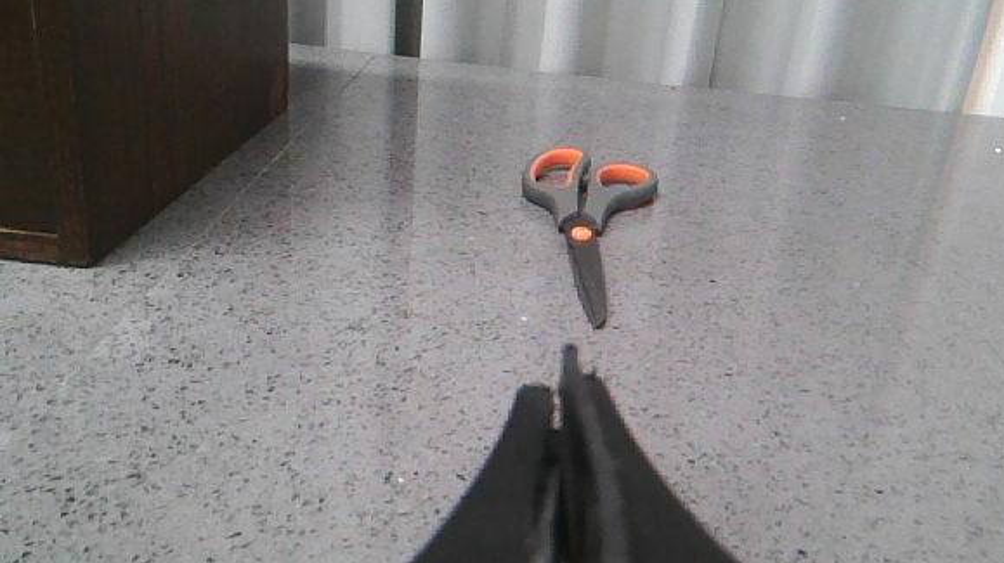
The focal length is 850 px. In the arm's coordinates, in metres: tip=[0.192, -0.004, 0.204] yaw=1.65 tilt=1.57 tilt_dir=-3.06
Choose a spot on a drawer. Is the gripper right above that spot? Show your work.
Drawer: at (28, 198)
Going straight down, the gripper lands: below the image
Offset right in the image ~ -0.205 m
Offset up in the image ~ 0.219 m
Image right, in the arm's axes = (cos(yaw), sin(yaw)) = (cos(1.65), sin(1.65)) = (-0.079, 0.997)
Image up, in the arm's axes = (-sin(yaw), cos(yaw)) = (-0.997, -0.079)
Move = offset right * image right + offset up * image up = -0.205 * (-0.079, 0.997) + 0.219 * (-0.997, -0.079) = (-0.202, -0.222) m
New position = tip + move = (0.192, -0.004) + (-0.202, -0.222) = (-0.010, -0.226) m
Distance to move = sqrt((-0.202)**2 + (-0.222)**2) = 0.300 m
Lined up (within 0.02 m)? 0.300 >= 0.02, so no
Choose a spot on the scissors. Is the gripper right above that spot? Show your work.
Scissors: at (580, 194)
Going straight down, the gripper lands: below the image
Offset right in the image ~ 0.017 m
Offset up in the image ~ 0.356 m
Image right, in the arm's axes = (cos(yaw), sin(yaw)) = (cos(1.65), sin(1.65)) = (-0.079, 0.997)
Image up, in the arm's axes = (-sin(yaw), cos(yaw)) = (-0.997, -0.079)
Move = offset right * image right + offset up * image up = 0.017 * (-0.079, 0.997) + 0.356 * (-0.997, -0.079) = (-0.356, -0.011) m
New position = tip + move = (0.192, -0.004) + (-0.356, -0.011) = (-0.164, -0.015) m
Distance to move = sqrt((-0.356)**2 + (-0.011)**2) = 0.356 m
Lined up (within 0.02 m)? 0.356 >= 0.02, so no
